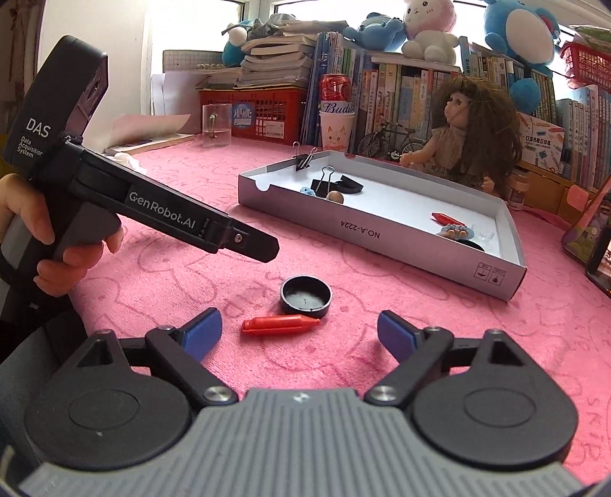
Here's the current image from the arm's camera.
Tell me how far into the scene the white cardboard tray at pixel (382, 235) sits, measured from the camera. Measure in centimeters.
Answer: 23.7
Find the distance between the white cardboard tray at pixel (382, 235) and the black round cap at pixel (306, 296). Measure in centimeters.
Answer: 9.3
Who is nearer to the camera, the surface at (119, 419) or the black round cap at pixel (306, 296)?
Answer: surface at (119, 419)
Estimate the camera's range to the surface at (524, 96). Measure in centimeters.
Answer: 37.6
